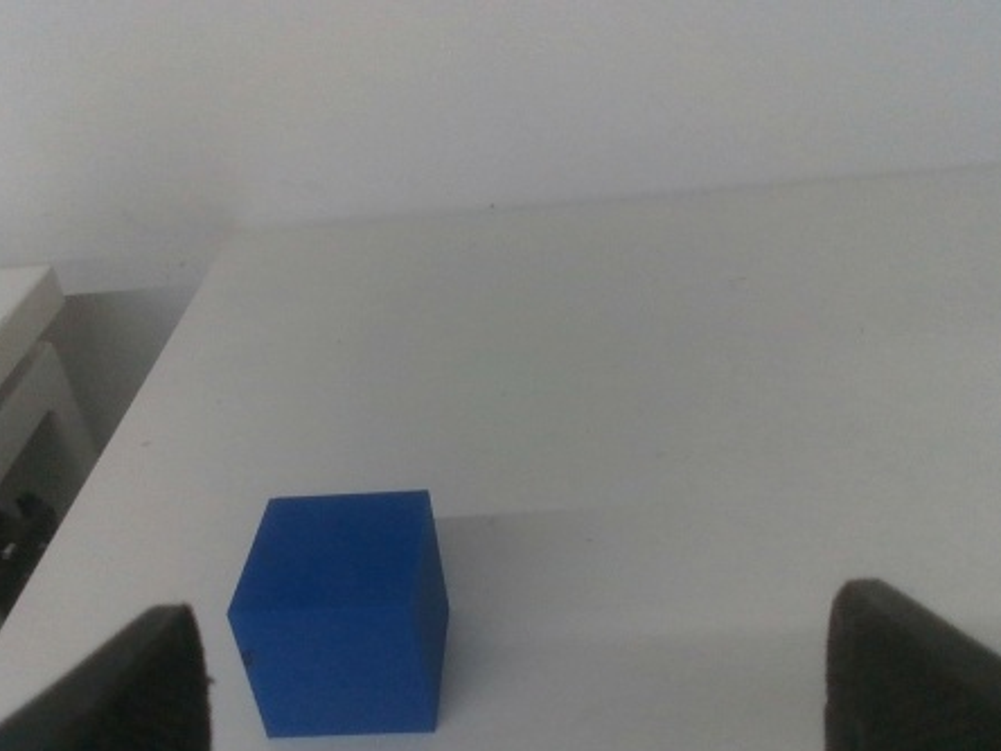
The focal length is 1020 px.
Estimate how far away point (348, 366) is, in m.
0.463
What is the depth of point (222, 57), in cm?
56.1
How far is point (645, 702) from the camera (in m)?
0.285
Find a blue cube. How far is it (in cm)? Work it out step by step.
Position in the image: (341, 601)
Edge pixels: (334, 497), (342, 733)
Size in pixels = sqrt((342 - 334)^2 + (733 - 497)^2) = 236 px
Physical size ≈ 6.4 cm
Depth = focal length * physical size / size in pixels = 1020 * 6.4 / 236 = 27.7 cm
